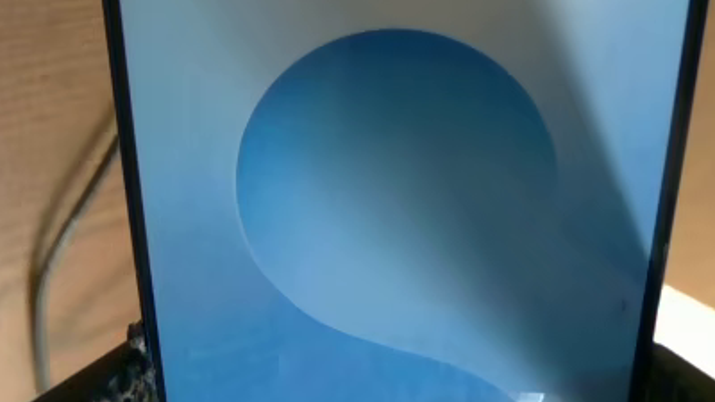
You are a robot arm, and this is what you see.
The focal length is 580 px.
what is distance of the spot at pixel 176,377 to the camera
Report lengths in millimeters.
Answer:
93mm.
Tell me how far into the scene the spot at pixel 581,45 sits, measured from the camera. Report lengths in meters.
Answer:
0.072m.
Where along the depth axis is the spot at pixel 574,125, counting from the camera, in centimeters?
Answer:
7.5cm.
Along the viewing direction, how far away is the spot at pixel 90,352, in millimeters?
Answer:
321mm.
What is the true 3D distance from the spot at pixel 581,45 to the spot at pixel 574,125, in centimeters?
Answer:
1.1cm.
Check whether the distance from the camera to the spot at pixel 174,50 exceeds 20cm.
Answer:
No.
